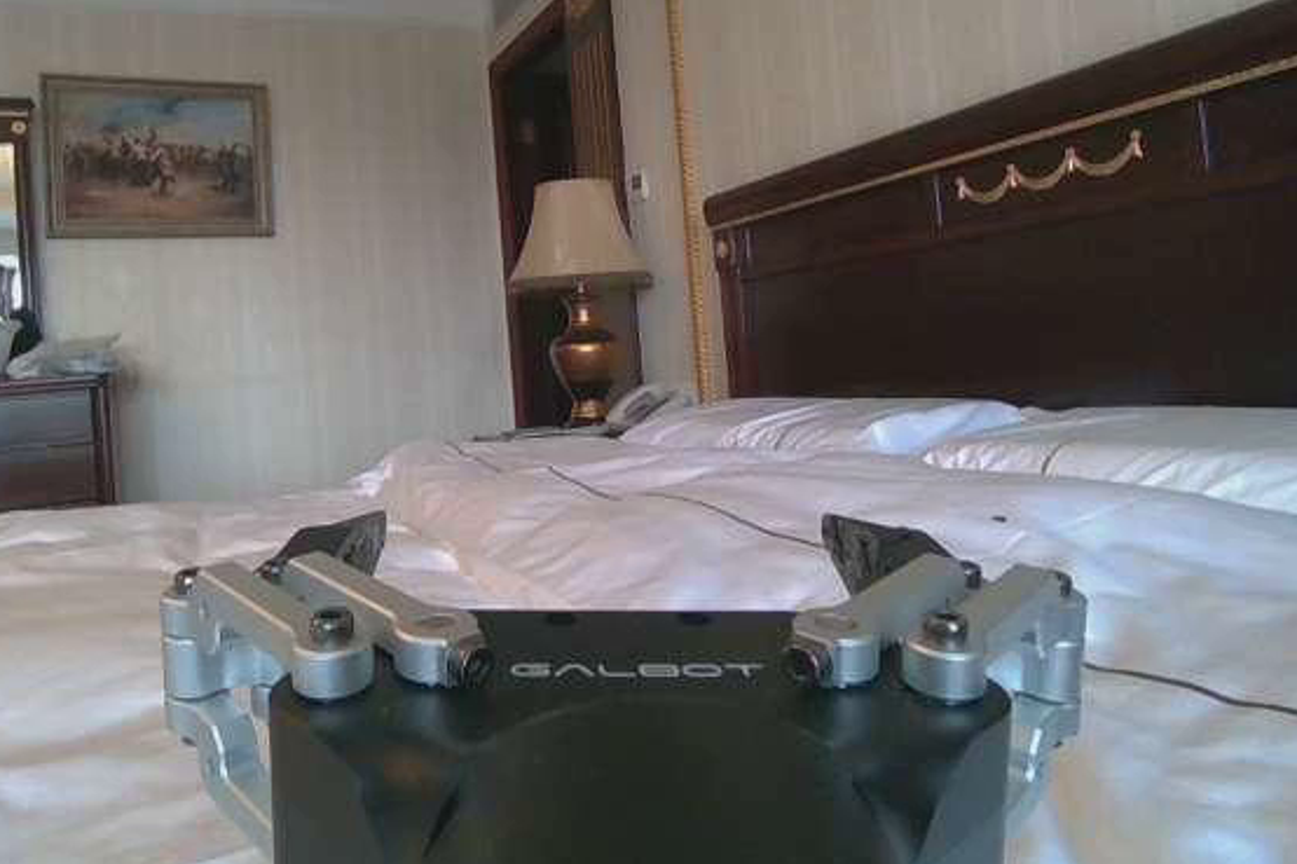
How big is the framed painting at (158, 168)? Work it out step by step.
True span ~ 60.6 cm
Endpoints: (158, 80), (158, 235)
Apparent span = 235 - 80 = 155 px
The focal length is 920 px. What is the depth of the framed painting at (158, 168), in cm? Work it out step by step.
Distance = focal length * true span / apparent span = 920 * 60.6 / 155 = 359.7 cm
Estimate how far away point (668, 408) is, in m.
2.40
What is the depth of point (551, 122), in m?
3.99
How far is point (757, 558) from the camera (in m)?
0.65
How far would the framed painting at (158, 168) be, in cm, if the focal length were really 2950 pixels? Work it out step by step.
Distance = focal length * true span / apparent span = 2950 * 60.6 / 155 = 1153.4 cm
